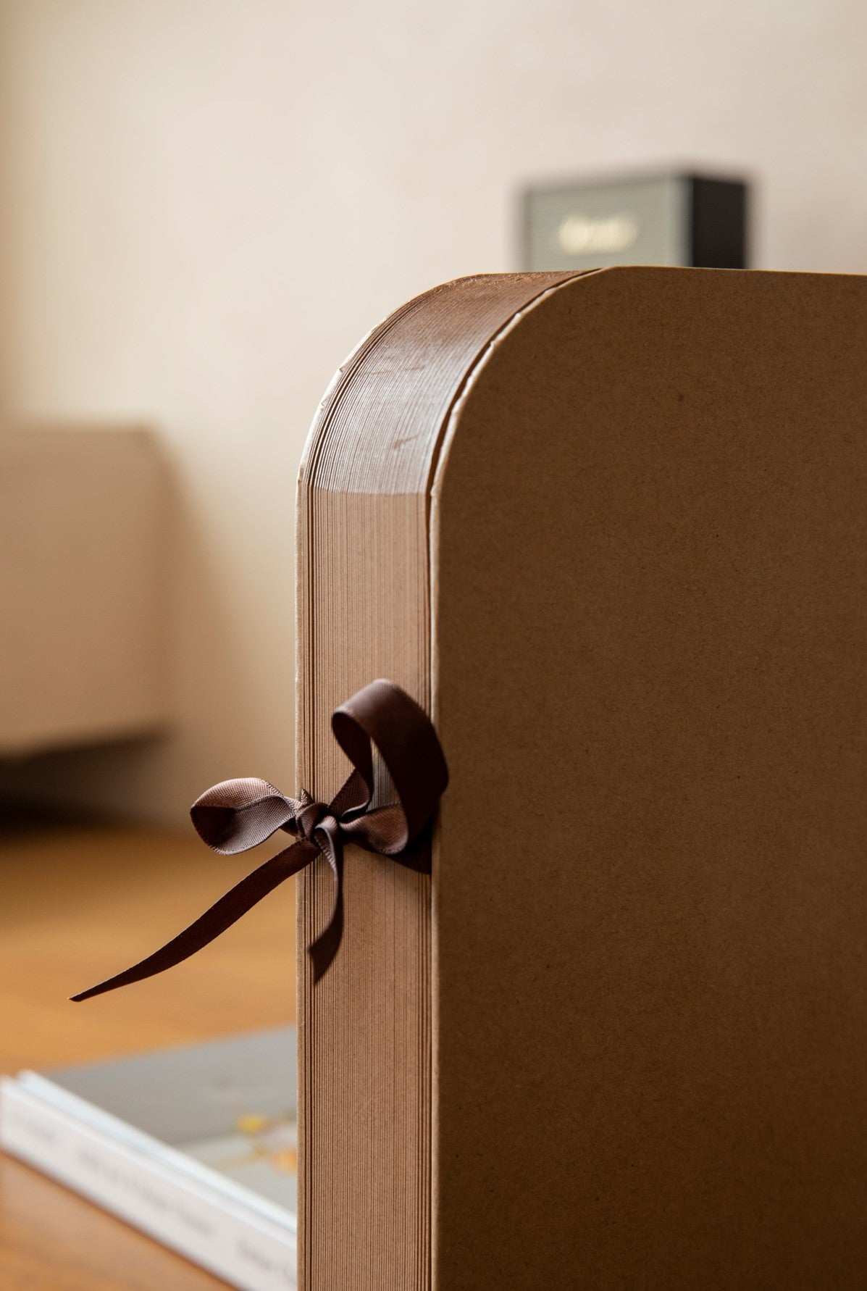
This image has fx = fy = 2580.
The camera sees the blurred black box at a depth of 208 centimeters.
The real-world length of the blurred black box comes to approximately 18 centimeters.
